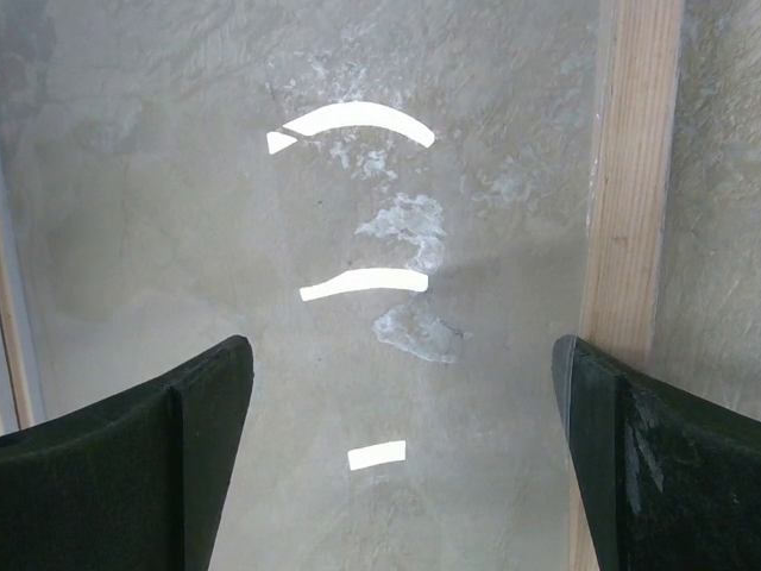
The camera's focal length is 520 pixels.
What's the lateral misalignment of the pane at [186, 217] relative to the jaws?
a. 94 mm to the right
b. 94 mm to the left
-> b.
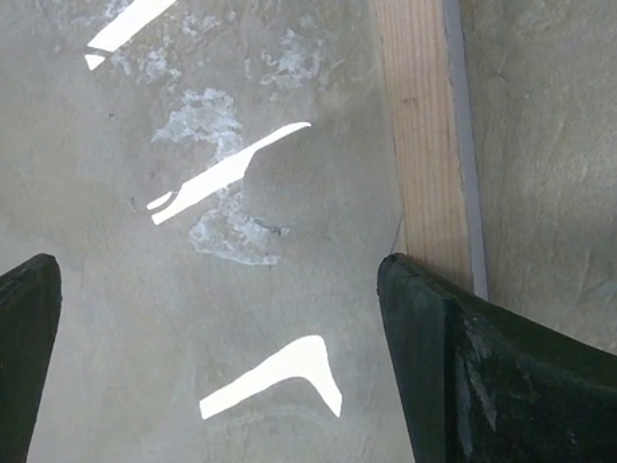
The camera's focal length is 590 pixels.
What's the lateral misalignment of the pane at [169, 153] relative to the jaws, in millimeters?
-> 17 mm to the left
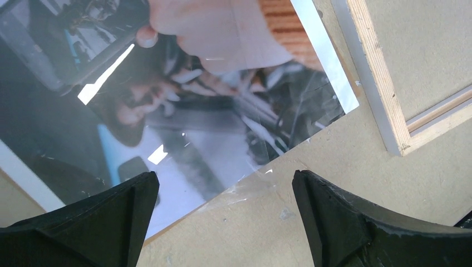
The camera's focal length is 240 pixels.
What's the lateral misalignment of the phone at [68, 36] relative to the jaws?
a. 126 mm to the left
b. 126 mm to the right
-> a.
